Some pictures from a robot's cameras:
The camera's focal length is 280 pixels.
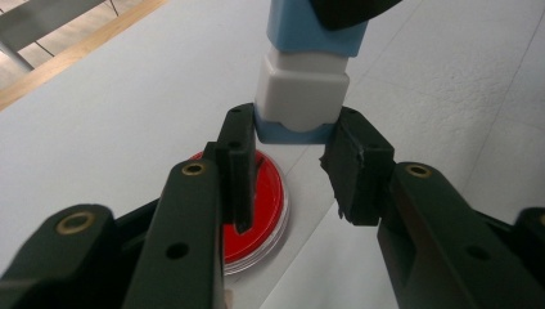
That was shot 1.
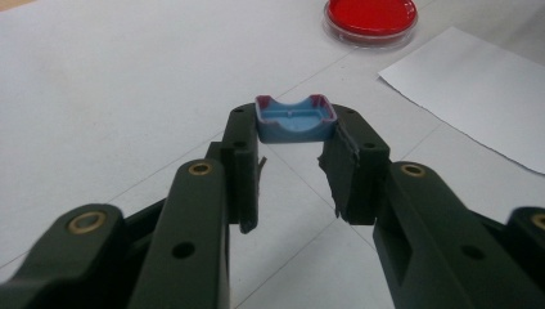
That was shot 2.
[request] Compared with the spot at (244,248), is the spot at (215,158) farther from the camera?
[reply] No.
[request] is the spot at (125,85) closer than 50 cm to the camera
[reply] Yes.
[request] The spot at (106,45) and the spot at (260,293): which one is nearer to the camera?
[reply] It's the spot at (260,293).
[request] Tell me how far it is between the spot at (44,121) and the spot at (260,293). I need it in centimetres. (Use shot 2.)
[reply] Roughly 19.3 cm in a straight line.
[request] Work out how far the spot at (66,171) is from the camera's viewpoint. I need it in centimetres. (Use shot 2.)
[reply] It's 17.2 cm away.
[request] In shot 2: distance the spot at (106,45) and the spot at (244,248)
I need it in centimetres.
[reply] It comes to 22.5 cm.
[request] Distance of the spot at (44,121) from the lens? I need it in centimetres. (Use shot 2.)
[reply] Close to 19.7 cm.
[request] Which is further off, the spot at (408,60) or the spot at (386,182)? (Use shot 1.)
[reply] The spot at (408,60) is the more distant one.
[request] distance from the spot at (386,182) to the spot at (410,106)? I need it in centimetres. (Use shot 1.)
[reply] Roughly 13.8 cm in a straight line.
